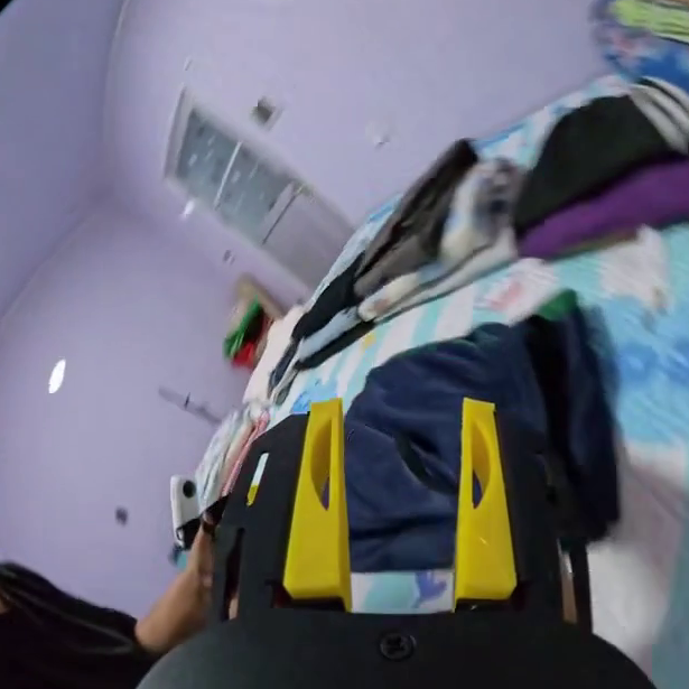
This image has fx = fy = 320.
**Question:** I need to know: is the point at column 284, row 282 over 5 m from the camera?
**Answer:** no

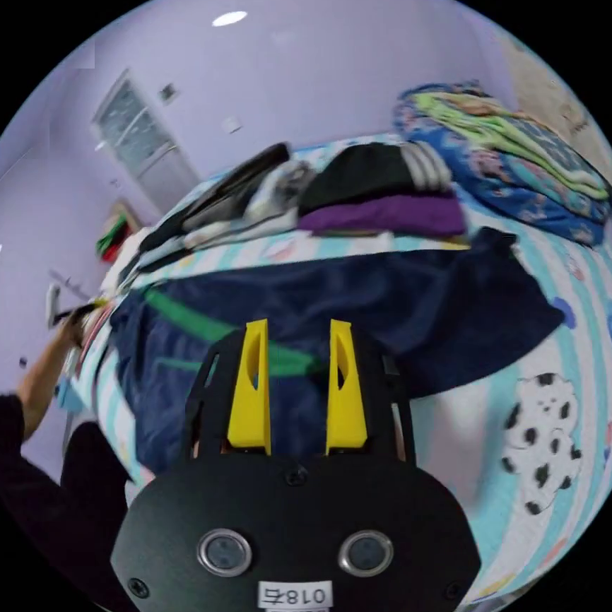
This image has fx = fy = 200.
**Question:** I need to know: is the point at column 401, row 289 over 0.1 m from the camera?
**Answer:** yes

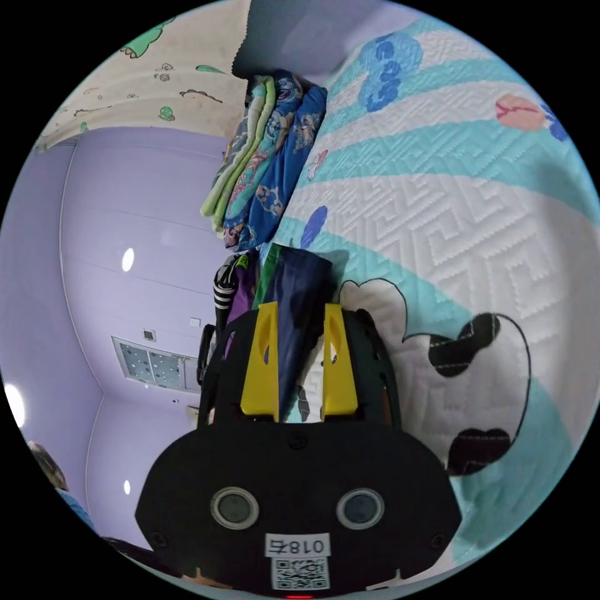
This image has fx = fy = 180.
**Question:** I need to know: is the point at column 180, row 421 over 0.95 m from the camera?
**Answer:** yes

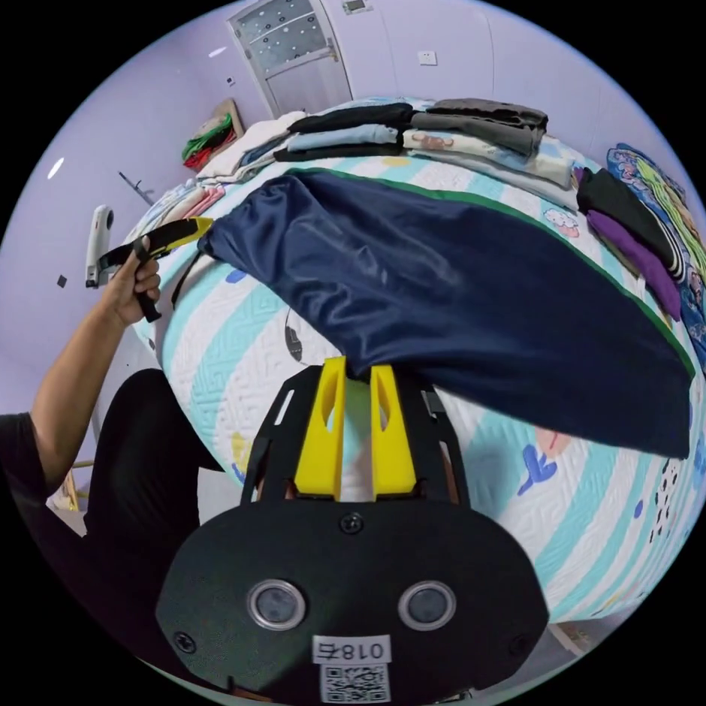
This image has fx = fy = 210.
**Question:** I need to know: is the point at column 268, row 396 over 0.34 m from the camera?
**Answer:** no

